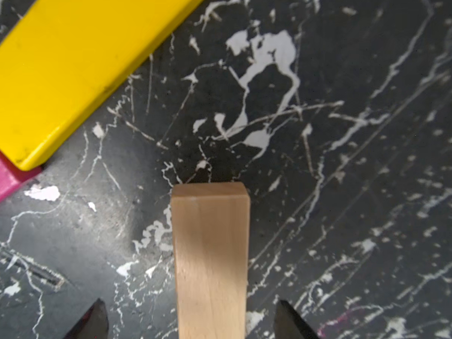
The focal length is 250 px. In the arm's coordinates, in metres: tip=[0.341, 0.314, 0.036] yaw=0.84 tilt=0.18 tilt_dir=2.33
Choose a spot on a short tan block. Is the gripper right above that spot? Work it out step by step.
Short tan block: at (210, 282)
Going straight down, the gripper lands at: (193, 294)
Offset right in the image: about 0.007 m
Offset up in the image: about 0.006 m
Image right, in the arm's axes = (cos(yaw), sin(yaw)) = (cos(0.84), sin(0.84)) = (0.667, 0.745)
Image up, in the arm's axes = (-sin(yaw), cos(yaw)) = (-0.745, 0.667)
Move = offset right * image right + offset up * image up = 0.007 * (0.667, 0.745) + 0.006 * (-0.745, 0.667) = (0.000, 0.009) m
New position = tip + move = (0.341, 0.314) + (0.000, 0.009) = (0.341, 0.323) m
Length of the move = sqrt(0.000^2 + 0.009^2) = 0.009 m
Lined up (within 0.02 m)? 0.009 < 0.02, so yes
